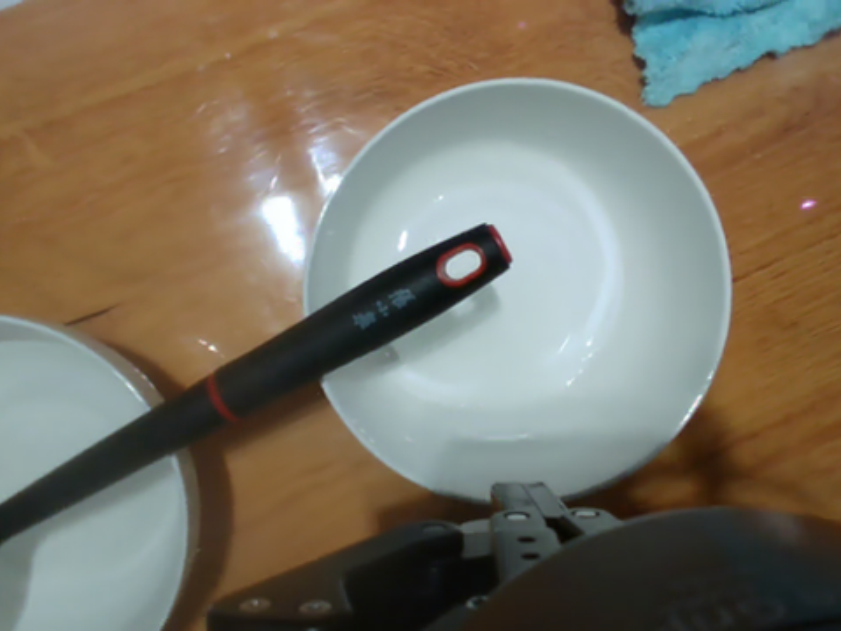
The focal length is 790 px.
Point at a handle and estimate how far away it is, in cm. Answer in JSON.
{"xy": [438, 277], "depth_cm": 29.9}
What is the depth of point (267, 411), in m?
0.422
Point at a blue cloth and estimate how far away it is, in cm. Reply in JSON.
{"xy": [703, 37], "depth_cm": 40.8}
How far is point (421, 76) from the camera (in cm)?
42.0
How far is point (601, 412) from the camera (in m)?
0.382
